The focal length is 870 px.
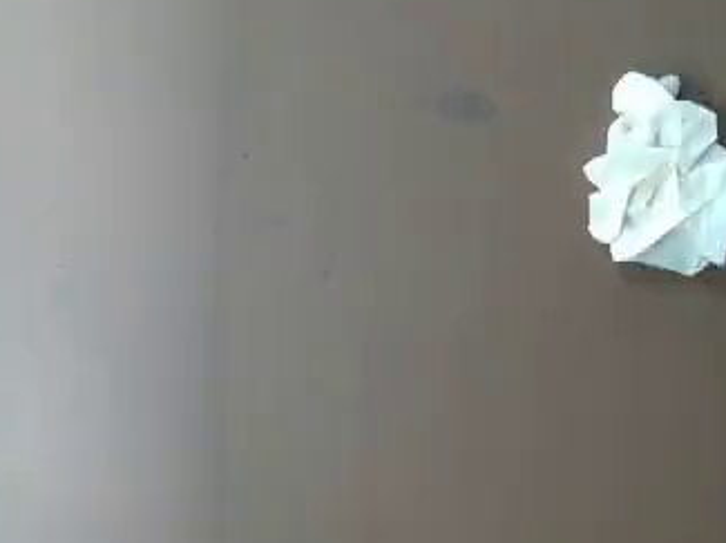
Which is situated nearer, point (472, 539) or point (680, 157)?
point (680, 157)

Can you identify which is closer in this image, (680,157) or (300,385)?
(680,157)

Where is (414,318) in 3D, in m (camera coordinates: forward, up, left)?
(0.622, -0.034, -0.038)

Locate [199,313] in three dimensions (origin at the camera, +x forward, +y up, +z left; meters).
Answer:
(0.629, -0.031, 0.116)

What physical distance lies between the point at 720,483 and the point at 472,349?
0.694 ft

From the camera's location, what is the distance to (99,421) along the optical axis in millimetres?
635

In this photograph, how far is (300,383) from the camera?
62.7 centimetres

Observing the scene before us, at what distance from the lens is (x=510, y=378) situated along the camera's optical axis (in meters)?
0.620

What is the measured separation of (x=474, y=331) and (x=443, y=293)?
36 millimetres

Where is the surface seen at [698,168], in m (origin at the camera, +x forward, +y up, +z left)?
(0.583, 0.070, -0.228)

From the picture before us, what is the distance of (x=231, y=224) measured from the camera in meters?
0.625

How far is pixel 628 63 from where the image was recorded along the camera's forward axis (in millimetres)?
608

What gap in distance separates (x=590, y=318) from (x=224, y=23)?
1.082 ft

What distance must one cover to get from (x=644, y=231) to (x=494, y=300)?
11.4 cm

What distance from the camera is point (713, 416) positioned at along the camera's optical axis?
0.614 metres

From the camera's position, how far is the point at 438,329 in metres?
0.621

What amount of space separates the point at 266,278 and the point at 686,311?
0.996 ft

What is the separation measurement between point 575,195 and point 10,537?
0.484 m

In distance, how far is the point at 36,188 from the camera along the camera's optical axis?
630mm

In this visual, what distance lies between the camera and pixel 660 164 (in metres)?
0.585

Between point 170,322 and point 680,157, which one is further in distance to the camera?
point 170,322
